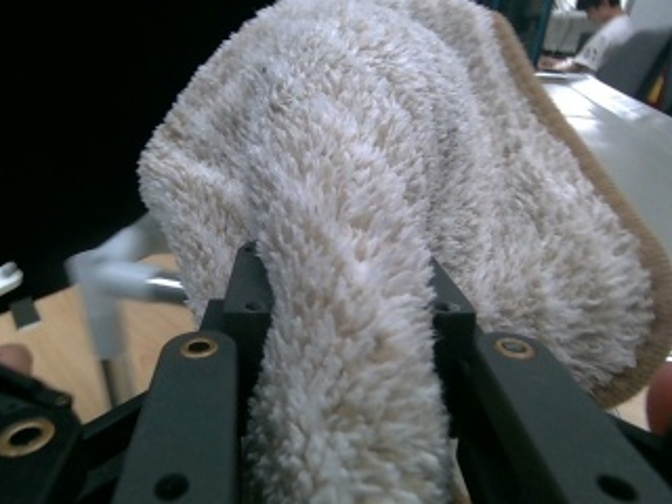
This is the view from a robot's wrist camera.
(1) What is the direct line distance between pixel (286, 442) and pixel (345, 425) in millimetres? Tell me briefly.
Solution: As the crow flies, pixel (286, 442) to pixel (345, 425) is 9 mm.
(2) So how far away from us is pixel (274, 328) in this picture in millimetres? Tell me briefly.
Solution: Pixel (274, 328) has a depth from the camera of 78 mm.
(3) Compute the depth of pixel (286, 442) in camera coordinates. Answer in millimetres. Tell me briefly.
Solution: The distance from the camera to pixel (286, 442) is 68 mm.
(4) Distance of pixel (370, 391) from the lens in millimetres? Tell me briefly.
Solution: The camera sees pixel (370, 391) at a depth of 71 mm.
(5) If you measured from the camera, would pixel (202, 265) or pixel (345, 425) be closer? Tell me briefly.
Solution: Pixel (202, 265) and pixel (345, 425) differ in depth, and the closer of them is pixel (345, 425).
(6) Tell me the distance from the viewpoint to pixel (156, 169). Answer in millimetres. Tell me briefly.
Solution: Relative to the camera, pixel (156, 169) sits at a depth of 116 mm.
